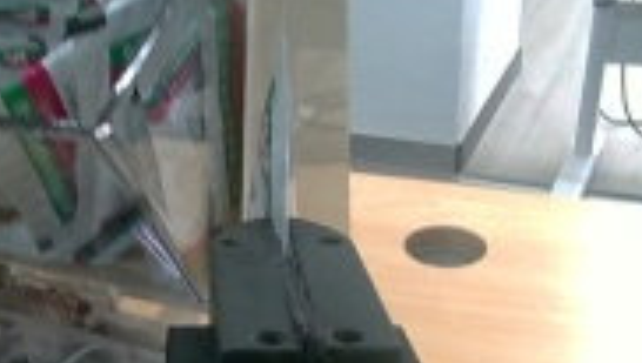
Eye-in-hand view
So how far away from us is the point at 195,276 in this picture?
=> 0.21 metres
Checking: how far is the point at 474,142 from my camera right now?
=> 2.09 metres
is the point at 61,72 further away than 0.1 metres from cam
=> yes
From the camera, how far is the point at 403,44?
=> 1.94 metres
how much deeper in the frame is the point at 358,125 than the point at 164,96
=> 1.87 metres
